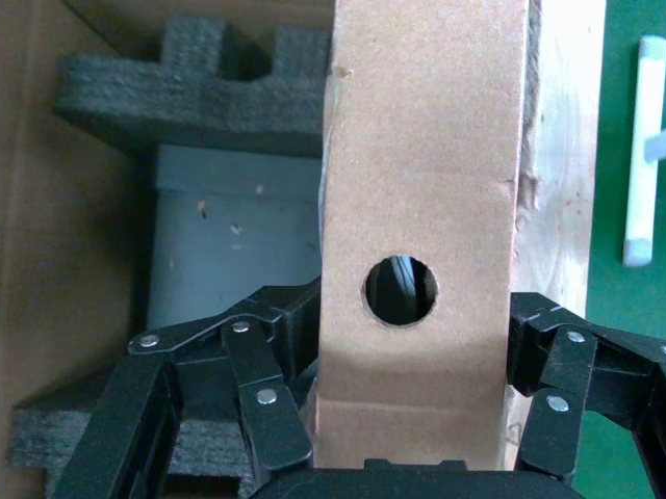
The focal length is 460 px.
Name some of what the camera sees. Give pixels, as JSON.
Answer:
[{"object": "carton", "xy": [78, 207]}, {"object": "cardboard box", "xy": [421, 207]}]

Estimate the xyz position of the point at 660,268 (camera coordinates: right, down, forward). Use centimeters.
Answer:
(91.2, 5.3, 119.0)

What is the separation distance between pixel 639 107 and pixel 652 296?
0.520 metres

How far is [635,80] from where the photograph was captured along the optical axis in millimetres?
1152

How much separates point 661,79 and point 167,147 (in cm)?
129.7

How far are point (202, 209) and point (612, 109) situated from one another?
3.915 feet

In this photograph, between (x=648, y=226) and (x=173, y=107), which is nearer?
(x=173, y=107)

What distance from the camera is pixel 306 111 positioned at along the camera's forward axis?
36.6cm

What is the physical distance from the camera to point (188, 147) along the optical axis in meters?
0.421

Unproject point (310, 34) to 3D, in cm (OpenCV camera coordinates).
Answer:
(-1.8, -17.9, 38.0)

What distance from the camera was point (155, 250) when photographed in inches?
17.37

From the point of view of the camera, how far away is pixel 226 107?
364 mm

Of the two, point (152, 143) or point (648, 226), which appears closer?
point (152, 143)

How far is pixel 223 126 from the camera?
365 millimetres

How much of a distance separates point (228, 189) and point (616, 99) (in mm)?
1186

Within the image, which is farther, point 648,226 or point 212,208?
point 648,226

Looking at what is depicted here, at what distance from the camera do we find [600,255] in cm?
119.9

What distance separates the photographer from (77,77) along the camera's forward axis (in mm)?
362
